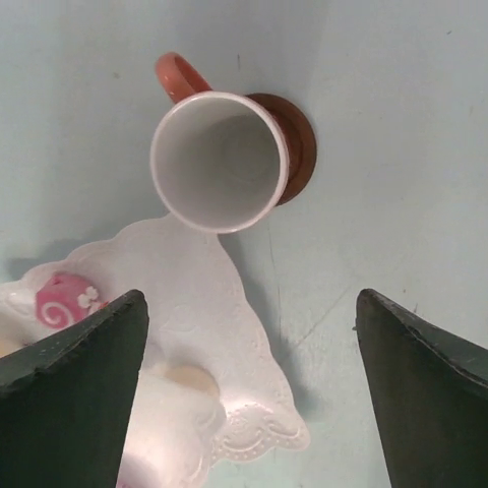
**Question:** On which side of the matt brown coaster at (300, 132) does the gripper appear in the picture, right or left?
**Answer:** left

**Question:** right or left: which way should the mug at (219, 162) be moved, in this photo, to come into line with the gripper?
**Answer:** right

**Question:** Looking at this image, is the gripper to the left of the stand at (223, 304)?
**Answer:** no

**Question:** Considering only the image's vertical axis, to reach the mug at (219, 162), which way does the stand at (223, 304) need to move?
**Answer:** up

